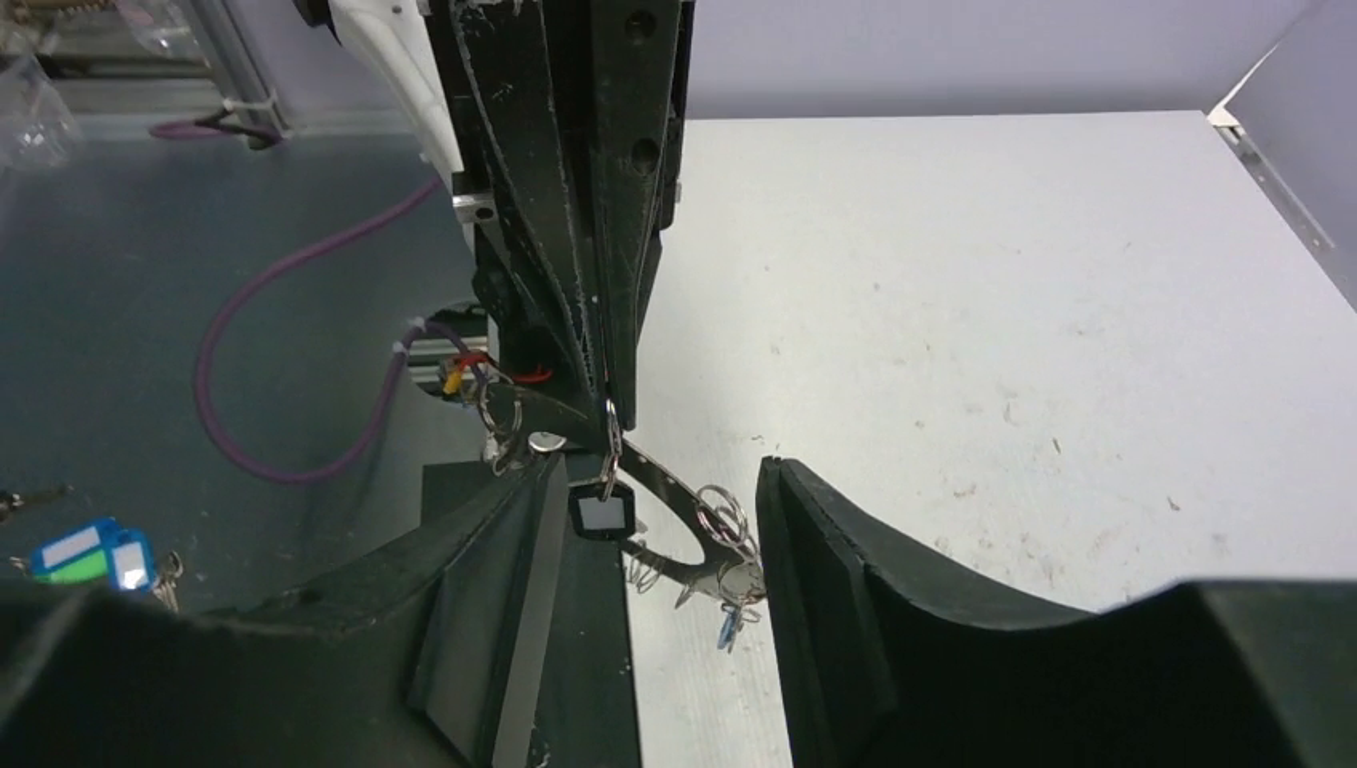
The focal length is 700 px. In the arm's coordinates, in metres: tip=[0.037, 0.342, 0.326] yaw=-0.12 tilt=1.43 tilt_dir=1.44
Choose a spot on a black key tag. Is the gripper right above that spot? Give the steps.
Black key tag: pixel (600, 519)
Spot straight below the gripper: (632, 695)
Error right in the image ≈ -0.015 m
Error up in the image ≈ 0.016 m
Image right, in the arm's axes = (cos(yaw), sin(yaw)) = (cos(-0.12), sin(-0.12)) = (0.993, -0.120)
Image up, in the arm's axes = (-sin(yaw), cos(yaw)) = (0.120, 0.993)
Move = error right × image right + error up × image up = -0.015 × (0.993, -0.120) + 0.016 × (0.120, 0.993) = (-0.013, 0.018) m
New position = tip + move = (0.037, 0.342) + (-0.013, 0.018) = (0.024, 0.360) m
Length of the move = √((-0.013)² + 0.018²) = 0.022 m
Lined up (within 0.02 m)? 0.022 ≥ 0.02, so no
